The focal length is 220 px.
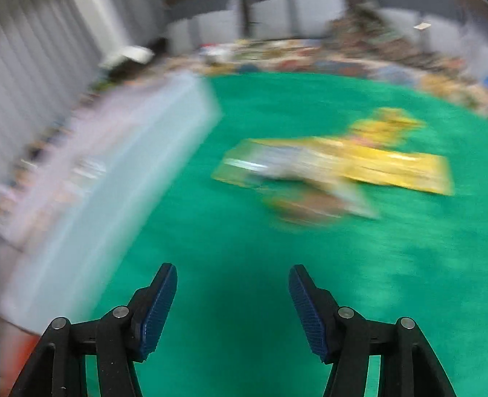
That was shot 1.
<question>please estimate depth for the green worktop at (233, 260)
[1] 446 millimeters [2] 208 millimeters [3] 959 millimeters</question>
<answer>2</answer>
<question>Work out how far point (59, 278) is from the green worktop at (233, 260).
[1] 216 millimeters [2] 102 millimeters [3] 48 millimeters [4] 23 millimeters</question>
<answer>1</answer>
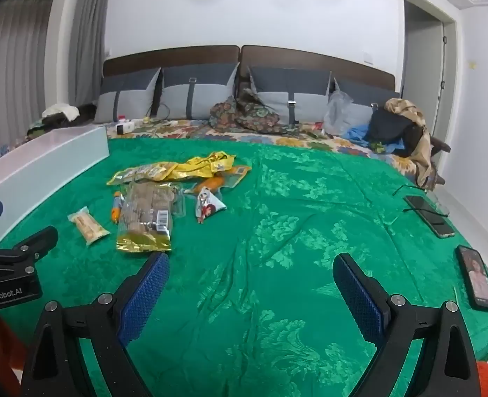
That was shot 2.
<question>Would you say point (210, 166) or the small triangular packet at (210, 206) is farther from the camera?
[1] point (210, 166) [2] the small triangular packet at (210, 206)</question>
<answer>1</answer>
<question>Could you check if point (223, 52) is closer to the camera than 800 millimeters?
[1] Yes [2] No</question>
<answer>2</answer>
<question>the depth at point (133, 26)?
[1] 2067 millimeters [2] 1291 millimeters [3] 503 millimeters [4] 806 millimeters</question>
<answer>2</answer>
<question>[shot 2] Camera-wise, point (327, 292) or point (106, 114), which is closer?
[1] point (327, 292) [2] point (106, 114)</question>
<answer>1</answer>
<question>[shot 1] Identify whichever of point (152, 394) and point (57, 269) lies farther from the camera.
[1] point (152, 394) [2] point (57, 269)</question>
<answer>2</answer>
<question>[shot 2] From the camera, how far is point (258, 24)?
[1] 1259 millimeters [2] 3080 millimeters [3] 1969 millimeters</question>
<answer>1</answer>
